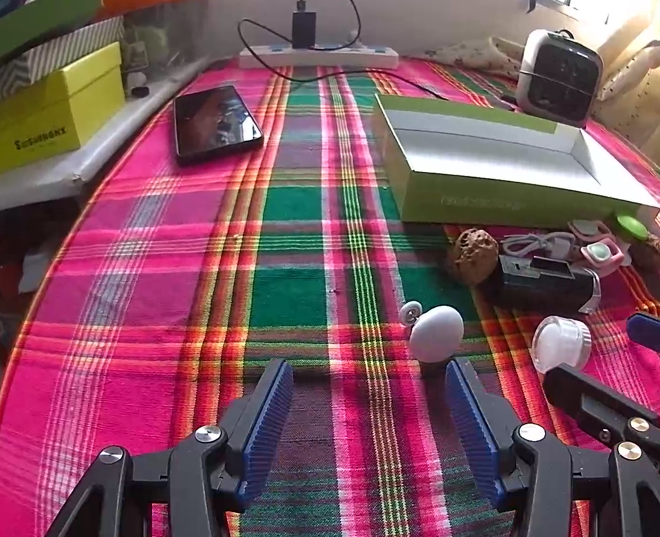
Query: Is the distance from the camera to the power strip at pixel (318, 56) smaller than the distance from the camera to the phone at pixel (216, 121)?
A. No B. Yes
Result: A. No
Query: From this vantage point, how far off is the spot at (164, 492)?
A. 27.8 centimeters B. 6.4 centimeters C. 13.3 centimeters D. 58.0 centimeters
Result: B. 6.4 centimeters
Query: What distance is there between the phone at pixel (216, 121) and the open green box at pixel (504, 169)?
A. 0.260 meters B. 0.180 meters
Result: A. 0.260 meters
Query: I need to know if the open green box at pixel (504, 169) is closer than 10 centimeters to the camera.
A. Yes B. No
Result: B. No
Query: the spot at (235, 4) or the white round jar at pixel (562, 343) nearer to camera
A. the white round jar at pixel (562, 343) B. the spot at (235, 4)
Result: A. the white round jar at pixel (562, 343)
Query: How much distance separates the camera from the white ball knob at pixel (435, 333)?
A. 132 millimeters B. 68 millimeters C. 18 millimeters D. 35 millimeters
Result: A. 132 millimeters
